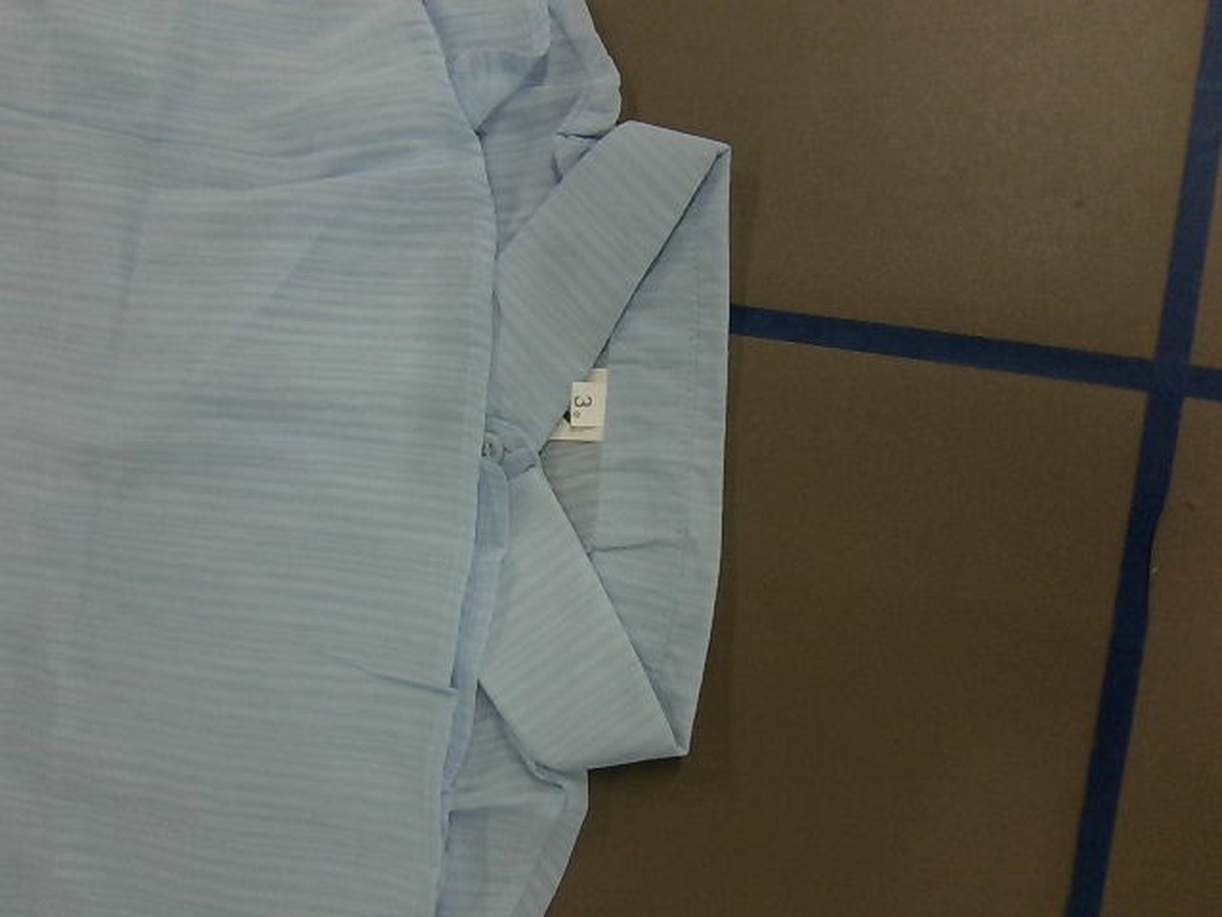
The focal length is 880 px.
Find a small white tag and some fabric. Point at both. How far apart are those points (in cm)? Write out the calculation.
Small white tag: at (587, 396), depth ≈ 30.1 cm
Fabric: at (333, 621), depth ≈ 31.2 cm
Difference across the image ≈ 12.0 cm
Depth difference = 31.2 − 30.1 = 1.1 cm
Total distance = √(difference across the image² + depth difference²) = √(12.0² + 1.1²) = 12.1 cm
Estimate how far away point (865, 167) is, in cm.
29.2
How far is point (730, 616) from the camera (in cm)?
28.8
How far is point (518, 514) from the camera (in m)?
0.30
